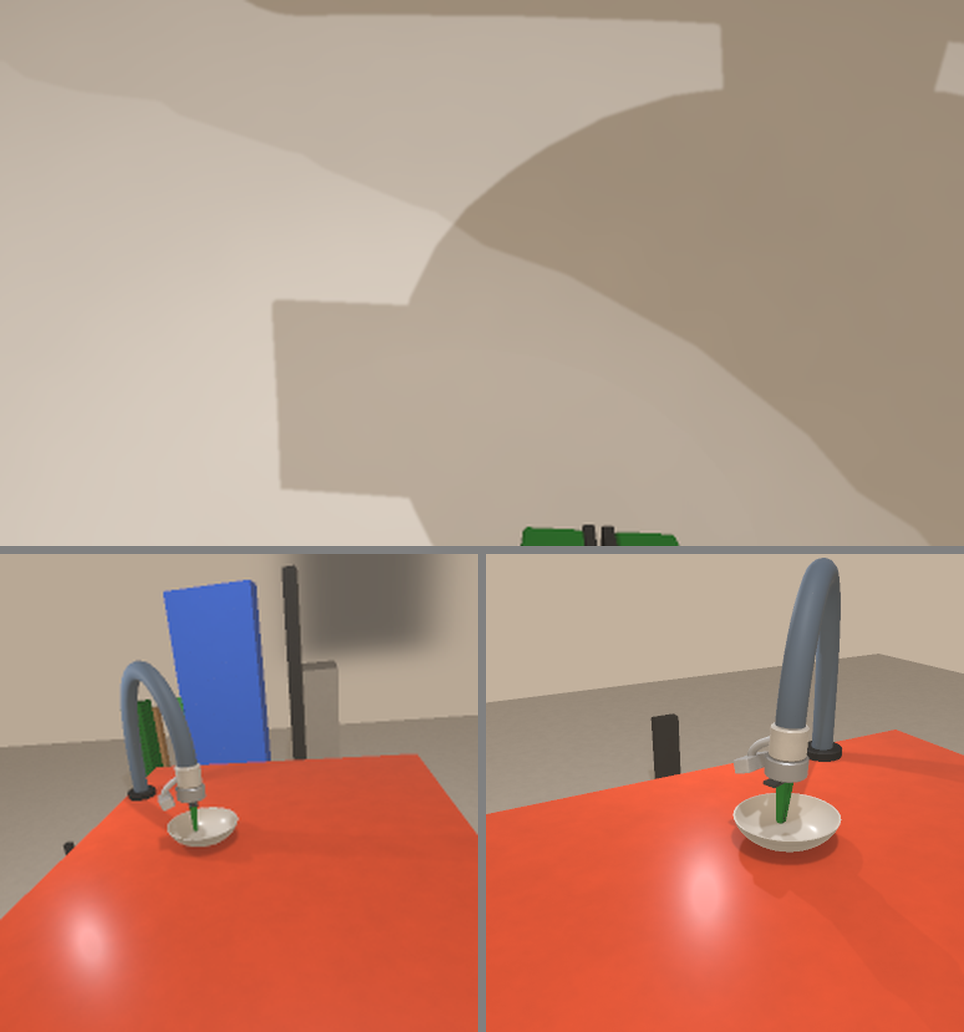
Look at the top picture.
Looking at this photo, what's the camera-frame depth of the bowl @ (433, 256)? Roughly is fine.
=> 10 centimetres
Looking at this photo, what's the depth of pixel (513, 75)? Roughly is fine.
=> 8 centimetres
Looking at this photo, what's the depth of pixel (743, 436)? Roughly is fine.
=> 10 centimetres
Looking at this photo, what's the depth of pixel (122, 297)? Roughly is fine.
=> 10 centimetres
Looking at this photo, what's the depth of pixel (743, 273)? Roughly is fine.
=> 9 centimetres
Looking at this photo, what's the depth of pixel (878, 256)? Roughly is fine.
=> 9 centimetres
